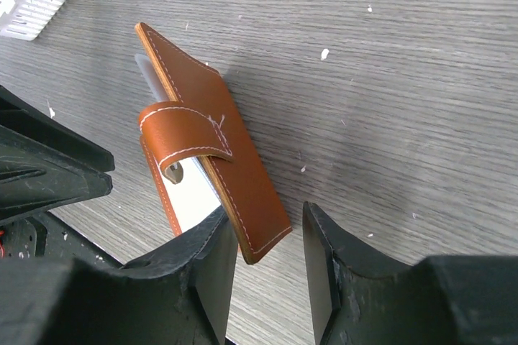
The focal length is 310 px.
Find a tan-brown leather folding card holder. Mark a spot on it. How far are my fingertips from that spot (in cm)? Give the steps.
Where the fingertips would meet: at (268, 209), depth ≈ 14.9 cm
Tan-brown leather folding card holder: at (237, 172), depth ≈ 14.5 cm
Ahead = object depth − fingertip depth = 14.5 − 14.9 = -0.4 cm
Right of the fingertips ≈ -1.4 cm
Down from the fingertips ≈ -1.7 cm
Distance = √(ahead² + right² + down²) = √((-0.4)² + (-1.4)² + (-1.7)²) = 2.2 cm
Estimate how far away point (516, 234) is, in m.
0.128
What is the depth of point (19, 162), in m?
0.164
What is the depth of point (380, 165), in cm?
15.3
